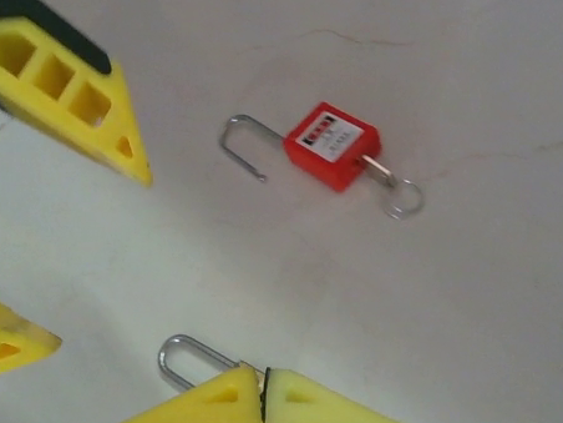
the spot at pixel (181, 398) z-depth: 7.8 centimetres.
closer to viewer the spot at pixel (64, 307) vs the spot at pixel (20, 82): The spot at pixel (20, 82).
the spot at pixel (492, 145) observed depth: 27.9 centimetres.
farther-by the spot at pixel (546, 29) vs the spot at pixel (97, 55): 16.8 centimetres.
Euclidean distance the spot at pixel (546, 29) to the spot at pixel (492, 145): 9.2 centimetres.
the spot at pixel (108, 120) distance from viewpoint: 14.4 centimetres.
